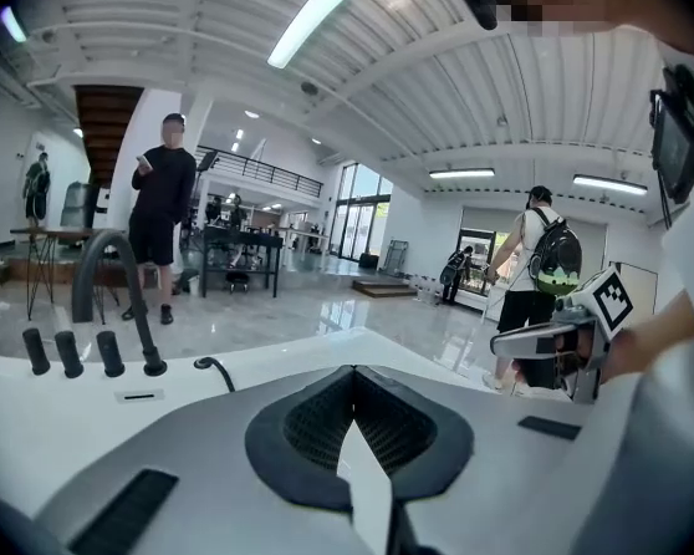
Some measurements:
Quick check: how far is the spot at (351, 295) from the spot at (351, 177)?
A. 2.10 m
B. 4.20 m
B
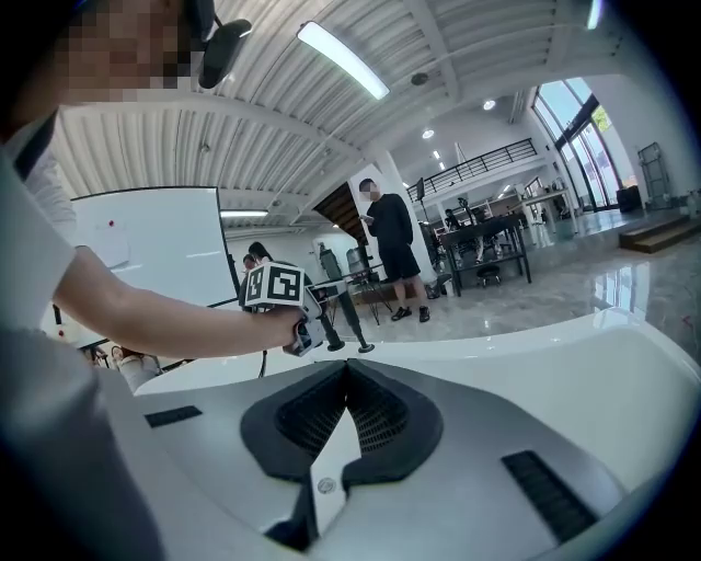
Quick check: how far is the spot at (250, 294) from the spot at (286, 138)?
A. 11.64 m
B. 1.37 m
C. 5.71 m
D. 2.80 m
D
